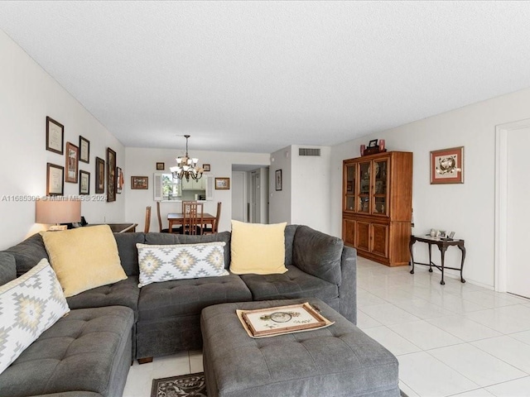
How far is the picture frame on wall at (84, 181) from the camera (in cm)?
381.8
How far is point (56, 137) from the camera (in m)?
2.922
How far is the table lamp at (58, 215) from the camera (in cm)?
248.4
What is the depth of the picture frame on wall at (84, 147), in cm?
383.0
